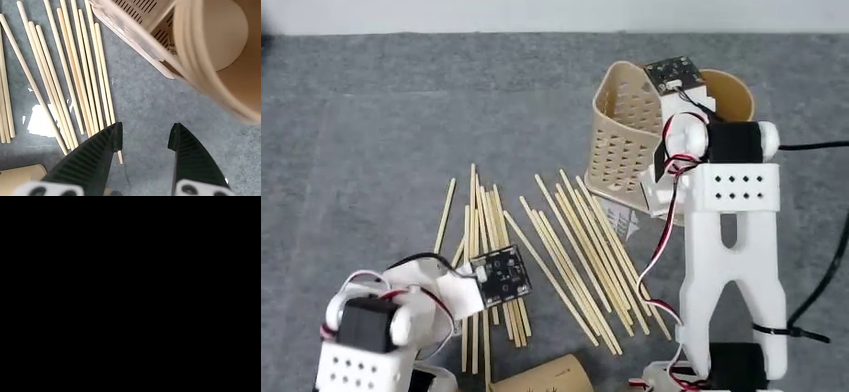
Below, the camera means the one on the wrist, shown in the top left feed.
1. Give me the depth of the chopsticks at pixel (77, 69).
23.6 centimeters
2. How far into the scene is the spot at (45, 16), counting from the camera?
22.2 centimeters
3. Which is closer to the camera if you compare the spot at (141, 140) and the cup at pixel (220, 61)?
the cup at pixel (220, 61)
